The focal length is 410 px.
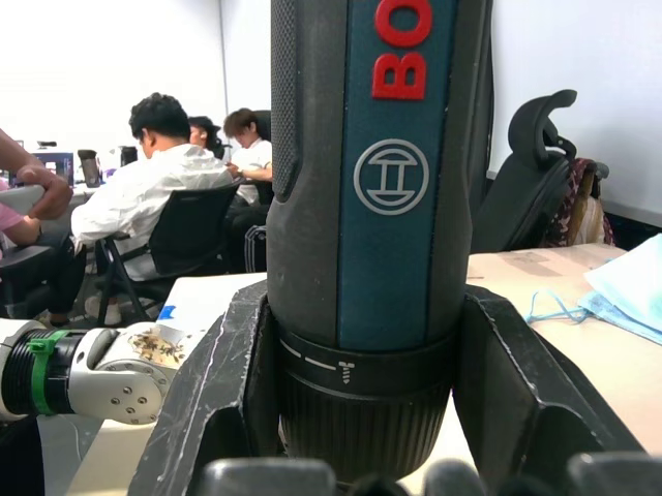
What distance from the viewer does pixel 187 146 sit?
57.36 inches

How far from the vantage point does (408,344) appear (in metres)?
0.069

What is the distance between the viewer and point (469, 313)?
0.075 meters

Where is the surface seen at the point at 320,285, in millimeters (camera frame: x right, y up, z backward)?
(-1, -6, -67)

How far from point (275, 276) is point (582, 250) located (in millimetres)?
855

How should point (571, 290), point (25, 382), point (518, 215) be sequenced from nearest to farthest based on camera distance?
point (25, 382) < point (571, 290) < point (518, 215)

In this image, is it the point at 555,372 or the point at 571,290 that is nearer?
the point at 555,372

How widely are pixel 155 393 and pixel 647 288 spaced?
0.568 m

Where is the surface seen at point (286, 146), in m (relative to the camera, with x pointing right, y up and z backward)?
(-0.007, 0.017, -0.065)

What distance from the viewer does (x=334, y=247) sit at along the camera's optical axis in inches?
2.55

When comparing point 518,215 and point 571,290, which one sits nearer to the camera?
point 571,290

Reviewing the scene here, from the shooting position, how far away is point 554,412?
0.056 m

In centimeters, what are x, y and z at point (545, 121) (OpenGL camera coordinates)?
(45.2, 26.7, -82.9)

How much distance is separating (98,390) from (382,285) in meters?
0.287

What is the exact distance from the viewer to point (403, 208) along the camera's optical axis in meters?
0.063

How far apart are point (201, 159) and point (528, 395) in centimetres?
153.3

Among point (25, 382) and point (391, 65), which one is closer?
point (391, 65)

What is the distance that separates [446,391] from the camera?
0.080 meters

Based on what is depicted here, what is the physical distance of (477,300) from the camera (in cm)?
7.5

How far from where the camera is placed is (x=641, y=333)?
1.513 feet

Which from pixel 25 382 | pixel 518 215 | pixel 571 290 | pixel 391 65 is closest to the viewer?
pixel 391 65

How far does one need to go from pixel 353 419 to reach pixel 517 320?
3.4 centimetres

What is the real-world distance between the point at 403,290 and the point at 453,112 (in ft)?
0.096
